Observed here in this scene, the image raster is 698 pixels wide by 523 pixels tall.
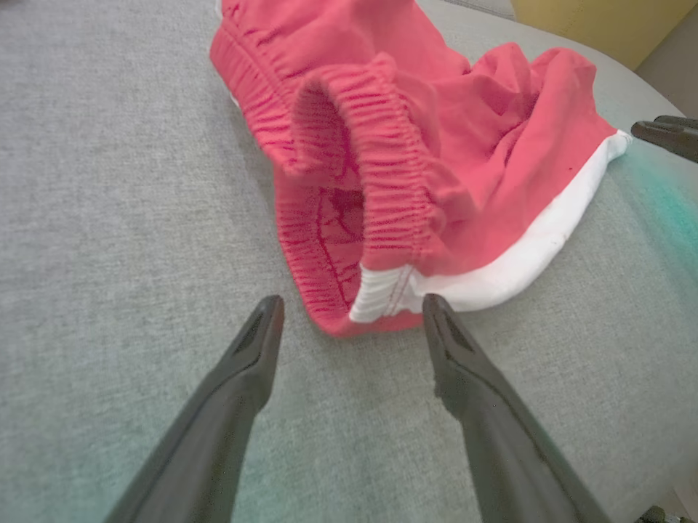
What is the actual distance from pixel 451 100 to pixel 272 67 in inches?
3.70

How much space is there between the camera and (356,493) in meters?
0.109

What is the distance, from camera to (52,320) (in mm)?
103

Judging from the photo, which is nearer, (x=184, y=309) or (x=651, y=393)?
(x=184, y=309)

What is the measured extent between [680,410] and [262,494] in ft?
0.719

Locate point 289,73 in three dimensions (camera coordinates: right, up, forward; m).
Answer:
(-0.019, 0.062, 0.119)

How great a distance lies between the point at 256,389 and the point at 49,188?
0.358ft

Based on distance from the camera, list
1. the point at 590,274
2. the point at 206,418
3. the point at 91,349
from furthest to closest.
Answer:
the point at 590,274 → the point at 91,349 → the point at 206,418

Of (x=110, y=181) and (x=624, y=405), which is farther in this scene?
(x=624, y=405)

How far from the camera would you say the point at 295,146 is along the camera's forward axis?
0.360 ft

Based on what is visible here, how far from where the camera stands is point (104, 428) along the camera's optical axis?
9.5 centimetres

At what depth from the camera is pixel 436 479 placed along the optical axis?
4.72 inches

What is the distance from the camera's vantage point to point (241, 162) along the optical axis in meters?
0.154

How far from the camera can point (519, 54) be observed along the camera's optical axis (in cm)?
21.2

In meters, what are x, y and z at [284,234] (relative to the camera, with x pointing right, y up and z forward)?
(-0.023, 0.010, 0.130)

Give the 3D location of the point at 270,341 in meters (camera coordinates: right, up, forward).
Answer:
(-0.019, -0.020, 0.087)

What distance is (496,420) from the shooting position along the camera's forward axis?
0.217ft

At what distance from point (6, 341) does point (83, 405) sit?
0.096 feet

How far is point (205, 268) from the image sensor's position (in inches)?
4.96

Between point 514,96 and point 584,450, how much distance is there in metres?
0.179

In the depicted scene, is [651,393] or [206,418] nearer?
[206,418]

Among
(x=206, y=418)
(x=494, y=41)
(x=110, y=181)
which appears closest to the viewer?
(x=206, y=418)

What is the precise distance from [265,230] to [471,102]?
12.5 centimetres
